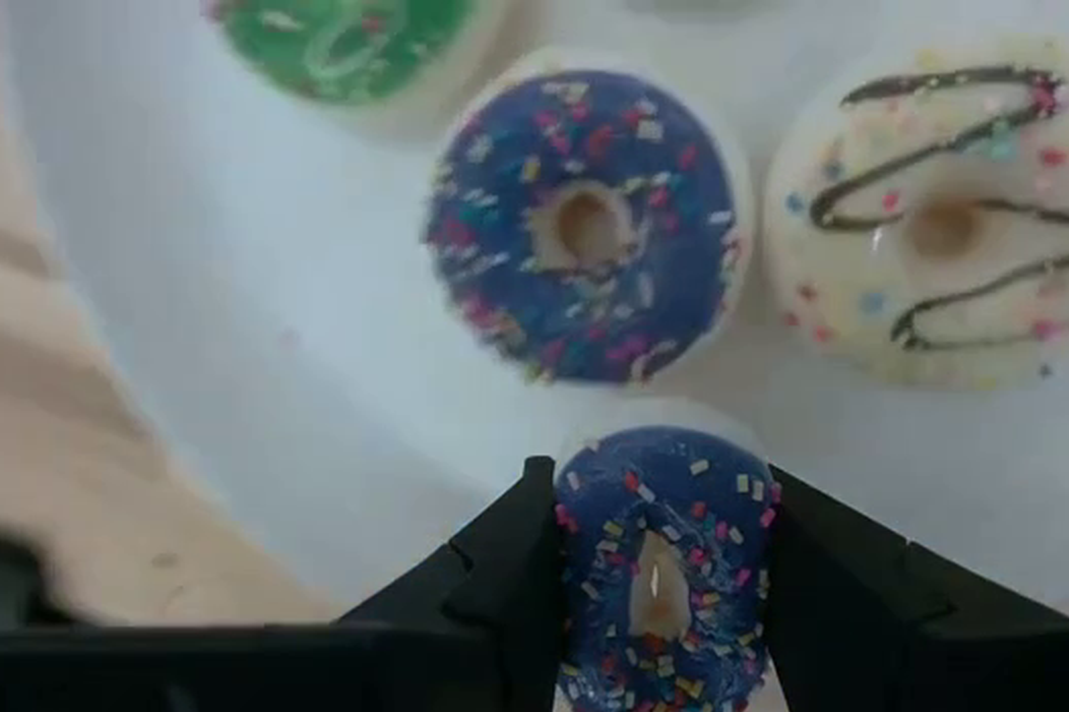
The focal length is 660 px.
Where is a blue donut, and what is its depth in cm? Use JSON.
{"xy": [663, 481], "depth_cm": 8.2}
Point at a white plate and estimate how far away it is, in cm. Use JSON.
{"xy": [230, 210], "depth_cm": 12.2}
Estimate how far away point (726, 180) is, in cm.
9.2
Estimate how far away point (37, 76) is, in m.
0.118
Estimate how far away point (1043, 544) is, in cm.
10.8
